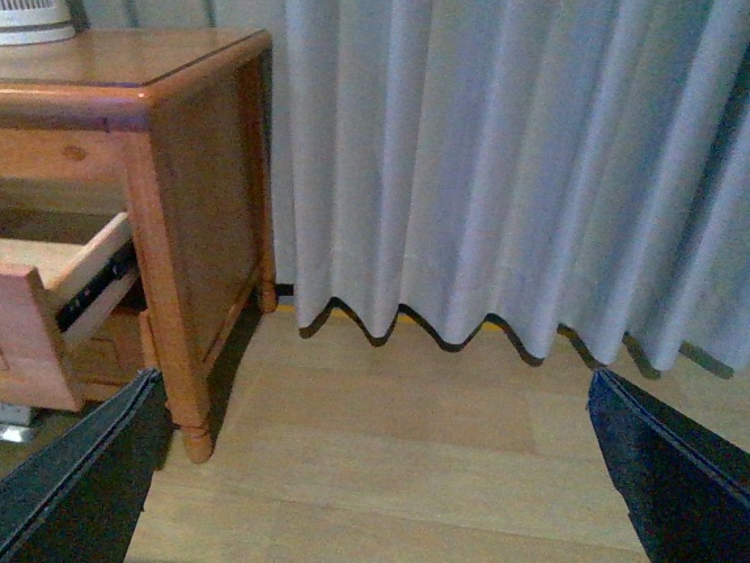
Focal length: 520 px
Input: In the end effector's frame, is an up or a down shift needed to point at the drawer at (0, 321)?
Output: It's down.
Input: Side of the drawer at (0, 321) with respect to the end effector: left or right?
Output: Left, as far as I can tell.
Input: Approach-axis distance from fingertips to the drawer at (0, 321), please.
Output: Looks like 0.251 metres.
